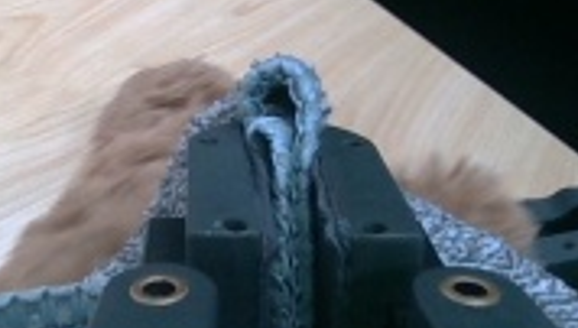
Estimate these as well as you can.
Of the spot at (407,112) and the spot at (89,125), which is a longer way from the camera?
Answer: The spot at (407,112), I'd say.
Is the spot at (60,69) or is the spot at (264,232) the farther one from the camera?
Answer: The spot at (60,69), by depth.
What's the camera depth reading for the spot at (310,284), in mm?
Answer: Roughly 98 mm from the viewpoint.
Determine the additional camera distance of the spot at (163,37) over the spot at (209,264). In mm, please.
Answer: The gap is 282 mm.
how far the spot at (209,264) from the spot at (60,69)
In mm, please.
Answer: ~258 mm
